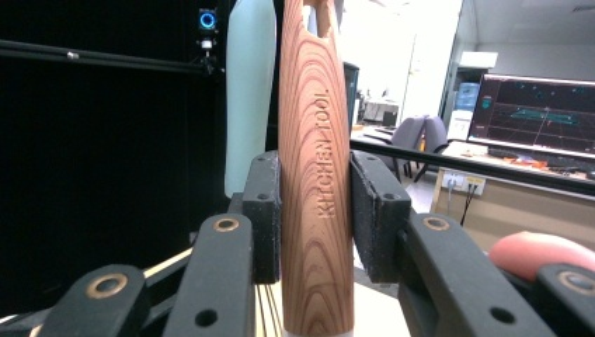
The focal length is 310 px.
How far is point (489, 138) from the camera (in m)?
1.553
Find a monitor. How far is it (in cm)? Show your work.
Location: (533, 113)
Edges: (530, 149), (536, 77)
Apparent span = √((536 − 530)² + (149 − 77)²) = 72 px
Real span ≈ 34.0 cm
Depth = focal length × real span ÷ apparent span = 310 × 34.0 ÷ 72 = 146.4 cm
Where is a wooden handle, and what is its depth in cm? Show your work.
Location: (316, 254)
Edges: (282, 168), (347, 166)
Apparent span = √((347 − 282)² + (168 − 166)²) = 65 px
Real span ≈ 2.0 cm
Depth = focal length × real span ÷ apparent span = 310 × 2.0 ÷ 65 = 9.5 cm
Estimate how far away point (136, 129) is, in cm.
117.0
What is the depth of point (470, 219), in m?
1.416
